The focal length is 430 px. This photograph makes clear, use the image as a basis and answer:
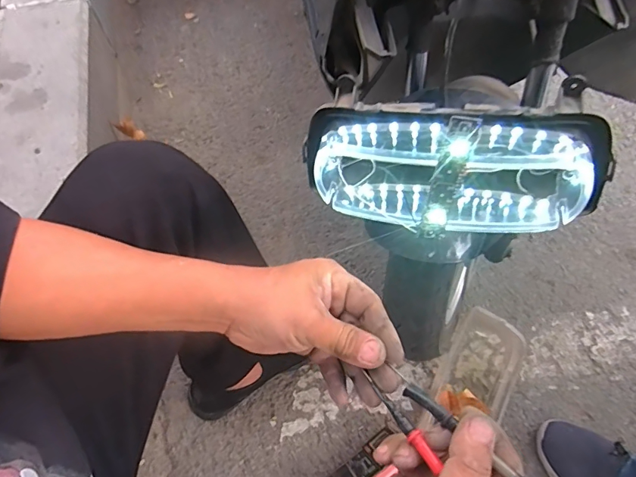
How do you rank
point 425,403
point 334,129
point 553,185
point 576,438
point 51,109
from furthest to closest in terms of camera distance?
point 51,109
point 576,438
point 334,129
point 553,185
point 425,403

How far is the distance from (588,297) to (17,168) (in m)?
1.107

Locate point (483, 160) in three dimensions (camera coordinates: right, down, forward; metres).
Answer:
(0.165, -0.077, 0.433)

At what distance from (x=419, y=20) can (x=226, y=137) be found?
64.9 centimetres

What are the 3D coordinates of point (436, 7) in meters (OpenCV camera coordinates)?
(0.136, -0.265, 0.498)

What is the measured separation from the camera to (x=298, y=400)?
774 millimetres

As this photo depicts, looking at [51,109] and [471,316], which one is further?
[51,109]

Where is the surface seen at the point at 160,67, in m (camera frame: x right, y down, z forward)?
(-0.428, -0.467, 1.182)

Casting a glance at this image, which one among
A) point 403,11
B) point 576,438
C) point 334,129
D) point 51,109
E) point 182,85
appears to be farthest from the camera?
point 182,85

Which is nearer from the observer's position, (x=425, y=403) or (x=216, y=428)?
(x=425, y=403)

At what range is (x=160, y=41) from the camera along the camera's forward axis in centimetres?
122.9

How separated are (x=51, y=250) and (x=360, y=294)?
0.241 m

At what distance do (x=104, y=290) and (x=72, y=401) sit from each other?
0.139m

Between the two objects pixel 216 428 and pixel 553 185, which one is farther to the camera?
pixel 216 428

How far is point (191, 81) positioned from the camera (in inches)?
45.69

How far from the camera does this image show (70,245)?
33.9 centimetres

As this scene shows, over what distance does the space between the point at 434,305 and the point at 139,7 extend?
127.9cm

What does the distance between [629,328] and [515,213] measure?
1.843 ft

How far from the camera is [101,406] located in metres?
0.416

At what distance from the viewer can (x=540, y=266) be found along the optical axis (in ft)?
2.857

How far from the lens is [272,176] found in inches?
39.54

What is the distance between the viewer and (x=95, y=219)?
38.8 cm

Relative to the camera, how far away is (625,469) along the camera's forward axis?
627mm
